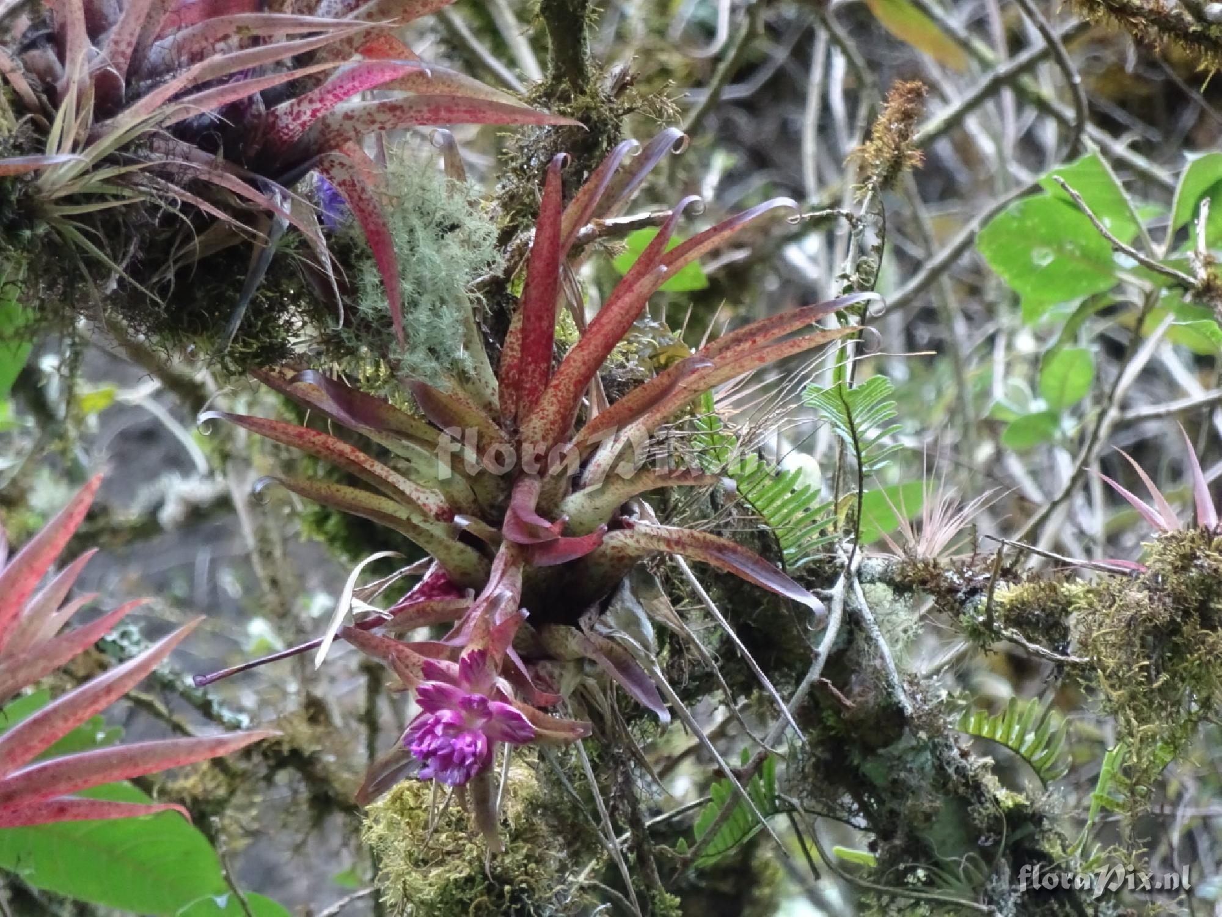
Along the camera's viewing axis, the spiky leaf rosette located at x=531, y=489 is 79 cm out.
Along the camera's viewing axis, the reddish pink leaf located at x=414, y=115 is 78 cm out.
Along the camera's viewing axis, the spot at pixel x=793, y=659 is 94 cm out.
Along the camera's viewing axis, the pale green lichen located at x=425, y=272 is 80 cm out.
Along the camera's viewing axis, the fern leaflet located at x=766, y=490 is 88 cm out.
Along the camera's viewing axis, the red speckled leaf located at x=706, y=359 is 76 cm out.
